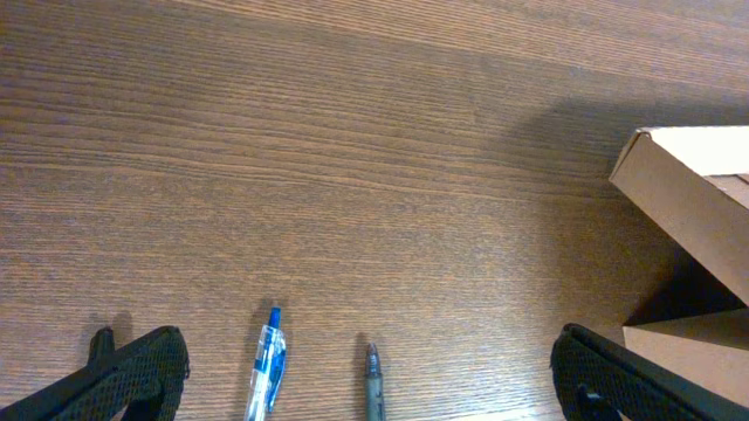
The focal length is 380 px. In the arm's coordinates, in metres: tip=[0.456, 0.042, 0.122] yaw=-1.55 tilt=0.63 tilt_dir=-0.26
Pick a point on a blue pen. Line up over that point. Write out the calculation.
Blue pen: pixel (269, 368)
Going straight down, the gripper lands at: (329, 301)
Offset right in the image ≈ -0.032 m
Offset up in the image ≈ -0.034 m
Image right, in the arm's axes = (cos(yaw), sin(yaw)) = (cos(-1.55), sin(-1.55)) = (0.021, -1.000)
Image up, in the arm's axes = (-sin(yaw), cos(yaw)) = (1.000, 0.021)
Move = offset right × image right + offset up × image up = -0.032 × (0.021, -1.000) + (-0.034) × (1.000, 0.021) = (-0.035, 0.031) m
New position = tip + move = (0.456, 0.042) + (-0.035, 0.031) = (0.421, 0.073) m
Distance to move = √((-0.035)² + 0.031²) = 0.047 m
Lined up already (within 0.02 m)? 0.047 ≥ 0.02, so no
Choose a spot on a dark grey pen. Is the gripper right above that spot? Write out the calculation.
Dark grey pen: pixel (376, 399)
Going straight down, the gripper lands at: (329, 301)
Offset right in the image ≈ 0.027 m
Offset up in the image ≈ -0.054 m
Image right, in the arm's axes = (cos(yaw), sin(yaw)) = (cos(-1.55), sin(-1.55)) = (0.021, -1.000)
Image up, in the arm's axes = (-sin(yaw), cos(yaw)) = (1.000, 0.021)
Move = offset right × image right + offset up × image up = 0.027 × (0.021, -1.000) + (-0.054) × (1.000, 0.021) = (-0.053, -0.028) m
New position = tip + move = (0.456, 0.042) + (-0.053, -0.028) = (0.403, 0.014) m
Distance to move = √((-0.053)² + (-0.028)²) = 0.060 m
Lined up (within 0.02 m)? 0.060 ≥ 0.02, so no
